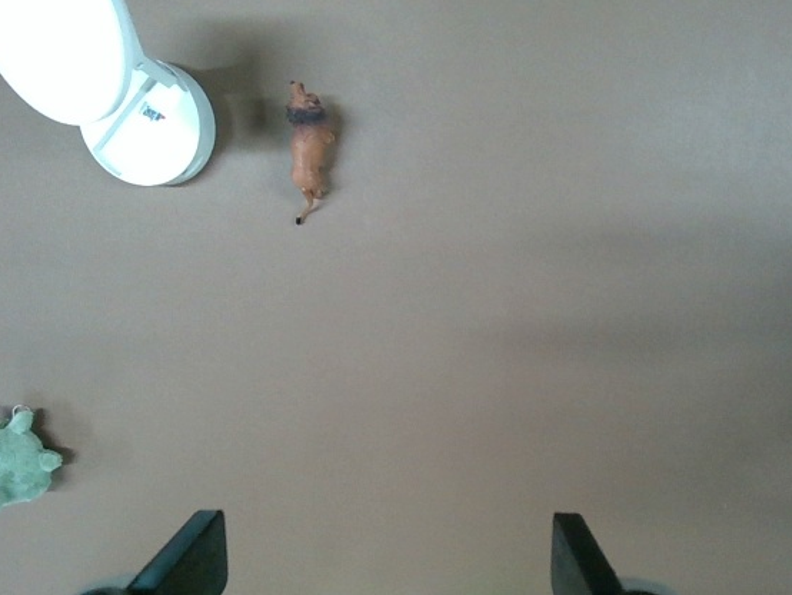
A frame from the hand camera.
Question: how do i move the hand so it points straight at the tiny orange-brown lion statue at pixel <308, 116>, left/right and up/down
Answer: Adjust 9.3 cm left and 22.8 cm up.

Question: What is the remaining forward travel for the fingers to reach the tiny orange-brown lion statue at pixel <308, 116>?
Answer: That'd be 34.4 cm.

